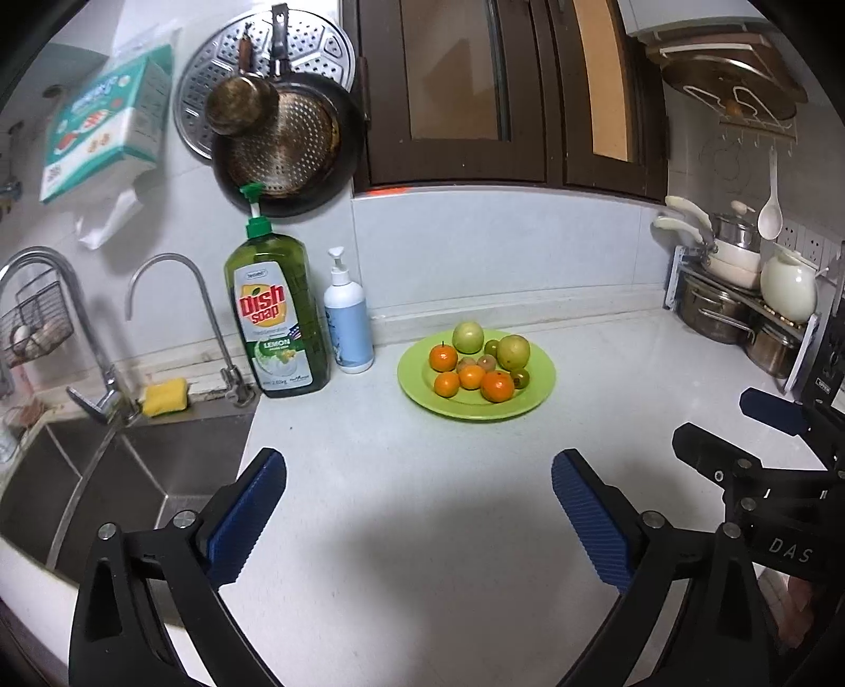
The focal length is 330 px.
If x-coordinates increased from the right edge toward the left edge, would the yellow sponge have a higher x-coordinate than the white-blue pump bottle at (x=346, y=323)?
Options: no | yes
yes
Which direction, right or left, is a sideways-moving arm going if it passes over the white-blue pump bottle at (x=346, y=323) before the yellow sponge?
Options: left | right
left
